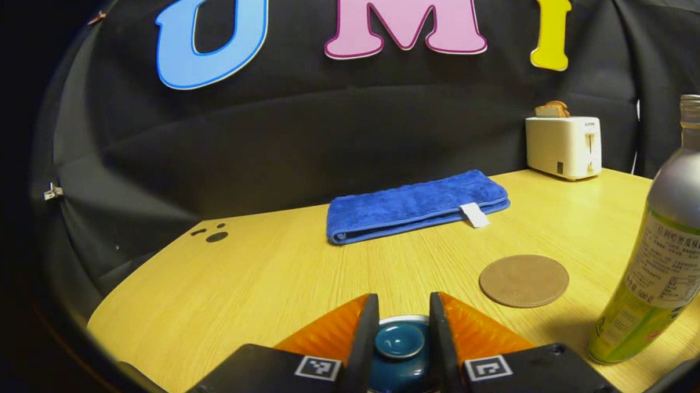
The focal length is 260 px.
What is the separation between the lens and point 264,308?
0.826 ft

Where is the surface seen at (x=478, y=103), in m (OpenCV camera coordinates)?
(0.297, -0.253, 0.500)

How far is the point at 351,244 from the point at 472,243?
7.18 inches

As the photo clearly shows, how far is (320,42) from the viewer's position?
0.415 metres

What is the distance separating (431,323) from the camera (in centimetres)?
11.4

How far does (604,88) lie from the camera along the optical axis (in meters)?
0.421

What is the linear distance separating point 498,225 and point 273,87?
20.17 inches

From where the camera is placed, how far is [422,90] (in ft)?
1.586

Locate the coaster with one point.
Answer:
(524, 280)

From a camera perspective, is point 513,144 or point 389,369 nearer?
point 389,369

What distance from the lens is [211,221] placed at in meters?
0.622

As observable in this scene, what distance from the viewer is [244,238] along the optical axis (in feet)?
1.590

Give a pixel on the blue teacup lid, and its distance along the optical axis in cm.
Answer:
[400, 358], 9.4 cm

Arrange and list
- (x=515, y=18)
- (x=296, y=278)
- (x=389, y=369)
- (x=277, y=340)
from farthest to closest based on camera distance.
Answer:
(x=515, y=18), (x=296, y=278), (x=277, y=340), (x=389, y=369)

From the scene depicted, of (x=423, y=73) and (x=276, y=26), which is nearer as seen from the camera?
(x=276, y=26)

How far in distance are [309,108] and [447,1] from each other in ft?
1.362

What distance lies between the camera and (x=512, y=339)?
71 millimetres

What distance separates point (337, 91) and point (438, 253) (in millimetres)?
399

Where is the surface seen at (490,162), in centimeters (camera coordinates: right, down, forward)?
(36.6, -10.1, 57.9)
